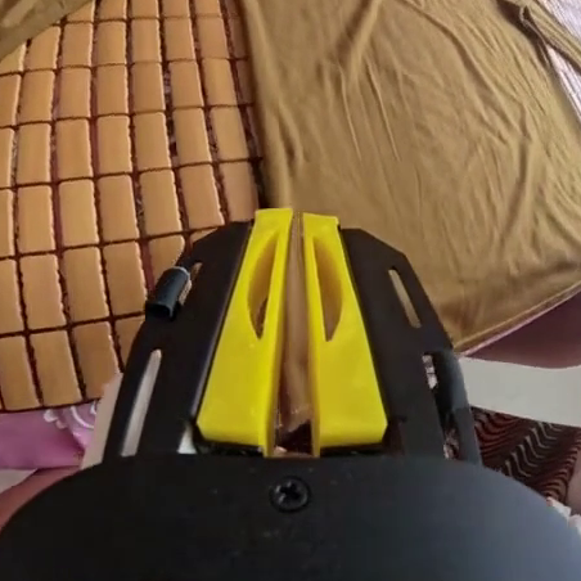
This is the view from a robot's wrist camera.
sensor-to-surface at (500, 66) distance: 14.4 inches
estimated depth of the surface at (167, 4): 9.2 inches
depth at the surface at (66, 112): 8.1 inches
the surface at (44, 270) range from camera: 7.7 inches
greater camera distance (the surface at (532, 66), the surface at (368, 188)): The surface at (532, 66)
